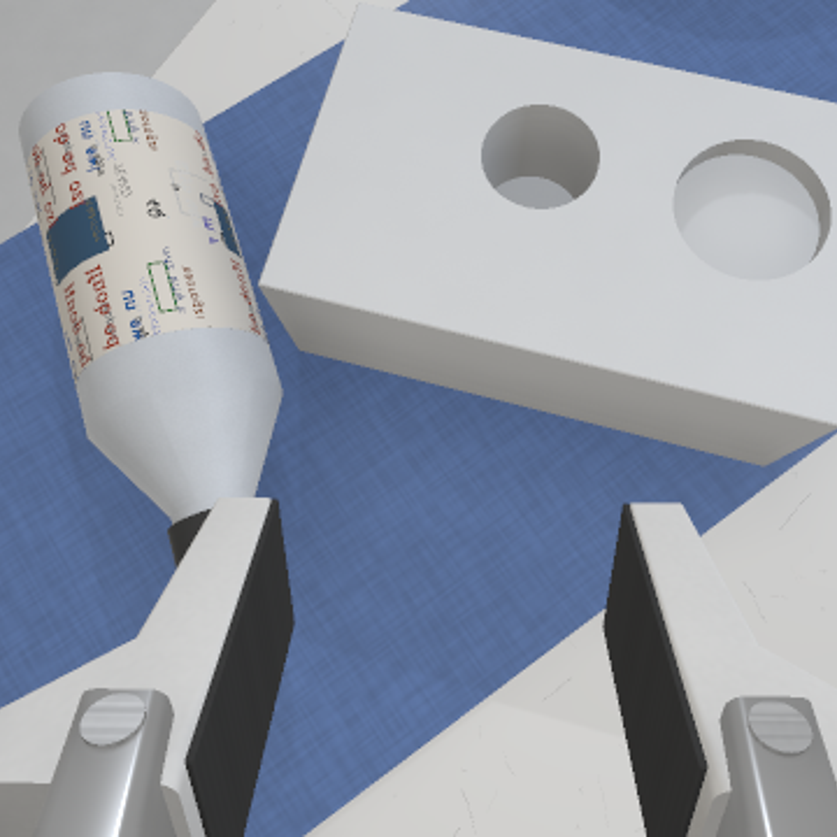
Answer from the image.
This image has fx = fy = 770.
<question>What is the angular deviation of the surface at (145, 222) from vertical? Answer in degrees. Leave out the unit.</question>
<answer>71</answer>
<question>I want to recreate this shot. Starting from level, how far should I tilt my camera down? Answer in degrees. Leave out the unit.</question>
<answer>75</answer>
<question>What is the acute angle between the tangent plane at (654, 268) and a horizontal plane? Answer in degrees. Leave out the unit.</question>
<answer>0</answer>
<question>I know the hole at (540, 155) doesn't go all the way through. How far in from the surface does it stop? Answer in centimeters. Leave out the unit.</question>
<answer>4</answer>
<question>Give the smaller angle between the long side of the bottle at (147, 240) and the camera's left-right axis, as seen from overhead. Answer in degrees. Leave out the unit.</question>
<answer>72</answer>
